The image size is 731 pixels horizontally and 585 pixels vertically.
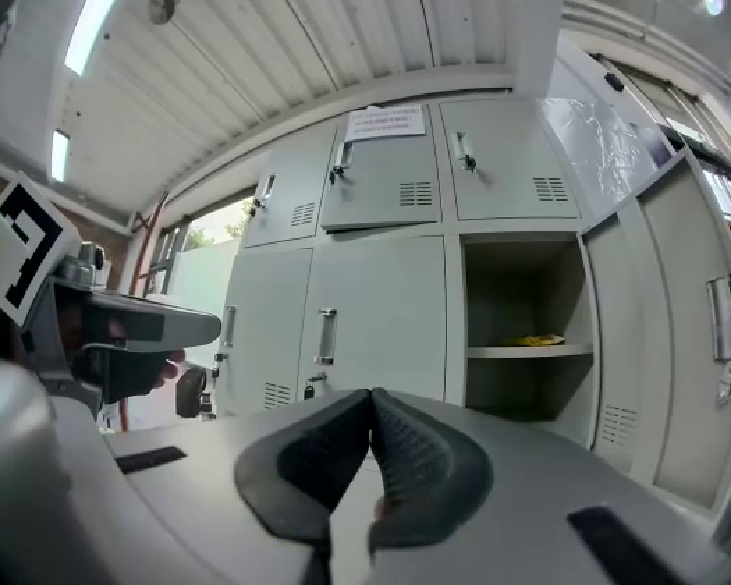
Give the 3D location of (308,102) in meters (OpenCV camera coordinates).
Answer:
(-0.480, -1.556, 1.344)

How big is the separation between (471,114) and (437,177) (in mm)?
254

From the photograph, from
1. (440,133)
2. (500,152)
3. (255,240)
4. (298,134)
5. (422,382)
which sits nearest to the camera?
(422,382)

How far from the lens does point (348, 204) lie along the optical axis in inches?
17.58

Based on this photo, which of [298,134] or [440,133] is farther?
[298,134]

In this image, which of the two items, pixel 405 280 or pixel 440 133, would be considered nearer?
pixel 405 280

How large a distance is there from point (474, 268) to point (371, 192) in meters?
0.347

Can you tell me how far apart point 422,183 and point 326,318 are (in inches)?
14.00

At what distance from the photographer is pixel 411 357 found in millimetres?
352

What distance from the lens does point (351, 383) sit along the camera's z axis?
37.3 centimetres

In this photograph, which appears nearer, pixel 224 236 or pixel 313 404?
pixel 313 404

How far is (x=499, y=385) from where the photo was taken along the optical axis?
608mm

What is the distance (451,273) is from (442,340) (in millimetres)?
120

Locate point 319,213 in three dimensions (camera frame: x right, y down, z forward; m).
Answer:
(-0.117, -0.199, 0.508)

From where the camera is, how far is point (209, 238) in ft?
7.096

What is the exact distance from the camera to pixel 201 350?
184.0cm

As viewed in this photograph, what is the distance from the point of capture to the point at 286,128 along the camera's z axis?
1430 mm

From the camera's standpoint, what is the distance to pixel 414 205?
413 millimetres

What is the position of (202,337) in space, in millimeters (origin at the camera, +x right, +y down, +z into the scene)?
(-139, 39, 154)

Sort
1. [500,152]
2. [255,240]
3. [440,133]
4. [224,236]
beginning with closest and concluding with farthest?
1. [500,152]
2. [440,133]
3. [255,240]
4. [224,236]

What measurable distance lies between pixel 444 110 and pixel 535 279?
0.605 meters

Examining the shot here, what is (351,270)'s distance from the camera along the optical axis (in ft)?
1.414

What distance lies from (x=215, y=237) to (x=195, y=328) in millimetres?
2630
